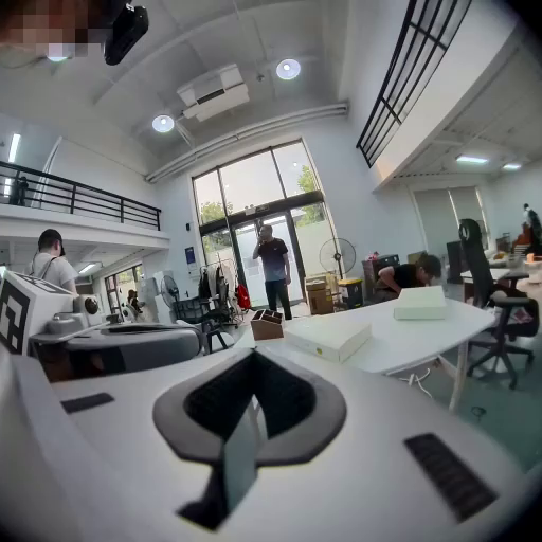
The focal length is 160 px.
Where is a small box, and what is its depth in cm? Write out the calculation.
Position in the image: (267, 322)
Edge pixels: (251, 325), (280, 324)
Size in pixels = sqrt((280 - 251)**2 + (325 - 324)**2) = 29 px
True size ~ 15.2 cm
Depth = focal length * true size / size in pixels = 160 * 15.2 / 29 = 83.9 cm
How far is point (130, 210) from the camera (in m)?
3.50
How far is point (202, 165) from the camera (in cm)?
411.3
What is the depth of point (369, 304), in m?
2.64
